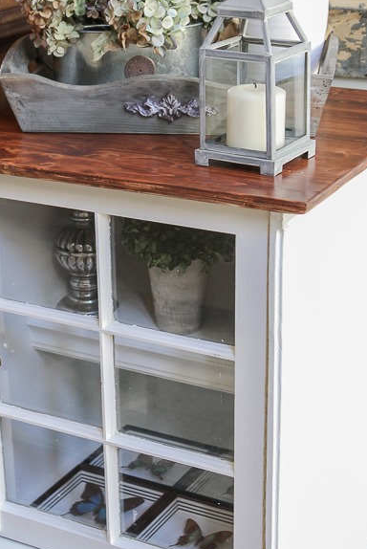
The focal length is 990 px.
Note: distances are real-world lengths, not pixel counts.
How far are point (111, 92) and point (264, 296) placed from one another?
41 centimetres

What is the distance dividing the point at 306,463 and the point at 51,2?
80cm

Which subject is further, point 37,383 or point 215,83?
point 37,383

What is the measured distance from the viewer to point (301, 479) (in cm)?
149

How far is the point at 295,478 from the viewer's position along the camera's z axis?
1468 mm

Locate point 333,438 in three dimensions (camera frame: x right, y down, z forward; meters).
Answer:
(0.24, 0.26, 1.59)

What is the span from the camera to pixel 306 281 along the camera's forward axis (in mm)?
1382

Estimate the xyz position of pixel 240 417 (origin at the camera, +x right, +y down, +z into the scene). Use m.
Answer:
(0.08, 0.20, 1.43)

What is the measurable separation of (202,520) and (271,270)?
1.49ft

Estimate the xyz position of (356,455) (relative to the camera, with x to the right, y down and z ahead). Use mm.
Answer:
(295, 310, 1706)

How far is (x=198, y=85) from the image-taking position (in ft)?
4.79

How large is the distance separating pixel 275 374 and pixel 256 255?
0.17 m

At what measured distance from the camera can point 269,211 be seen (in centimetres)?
129

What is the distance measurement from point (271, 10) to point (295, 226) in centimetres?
29

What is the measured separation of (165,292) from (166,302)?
0.6 inches

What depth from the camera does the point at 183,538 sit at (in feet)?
5.09

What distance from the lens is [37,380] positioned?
1615mm

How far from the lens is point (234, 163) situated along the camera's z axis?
4.50ft

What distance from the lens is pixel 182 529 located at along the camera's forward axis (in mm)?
1555

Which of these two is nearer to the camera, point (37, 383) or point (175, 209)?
point (175, 209)

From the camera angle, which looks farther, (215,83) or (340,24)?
(340,24)
